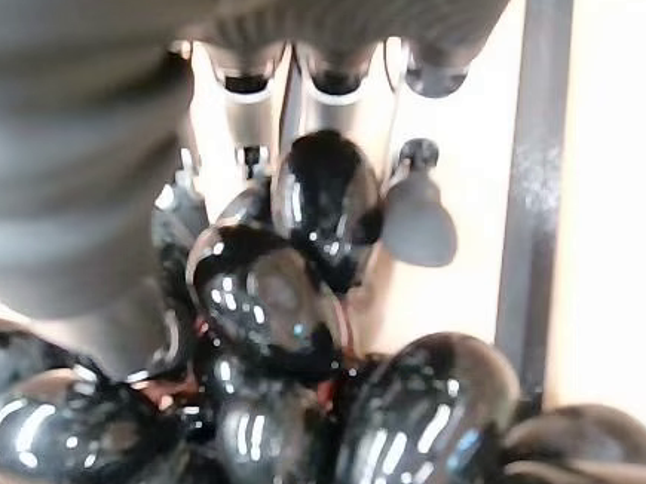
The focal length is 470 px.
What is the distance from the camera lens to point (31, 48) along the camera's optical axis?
0.045 meters

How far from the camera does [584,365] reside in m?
0.164

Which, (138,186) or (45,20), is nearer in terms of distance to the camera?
(45,20)

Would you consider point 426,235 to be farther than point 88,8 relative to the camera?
Yes

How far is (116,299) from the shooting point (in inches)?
3.09

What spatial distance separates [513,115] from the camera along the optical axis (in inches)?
8.32

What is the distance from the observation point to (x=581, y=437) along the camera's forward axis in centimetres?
10.0

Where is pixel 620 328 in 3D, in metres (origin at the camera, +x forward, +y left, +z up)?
(0.165, -0.098, -0.030)

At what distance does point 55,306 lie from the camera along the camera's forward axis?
0.237 ft

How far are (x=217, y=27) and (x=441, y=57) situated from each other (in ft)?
0.173

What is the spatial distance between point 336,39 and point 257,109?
0.226ft

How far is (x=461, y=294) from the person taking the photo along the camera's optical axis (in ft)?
0.619

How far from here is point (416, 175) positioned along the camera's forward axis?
17.6cm

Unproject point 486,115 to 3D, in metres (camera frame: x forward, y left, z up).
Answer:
(0.215, -0.068, 0.053)

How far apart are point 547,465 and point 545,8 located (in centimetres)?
20.0

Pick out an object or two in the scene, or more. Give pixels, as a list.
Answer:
- grapes (281, 409)

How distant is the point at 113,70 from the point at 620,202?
0.596ft
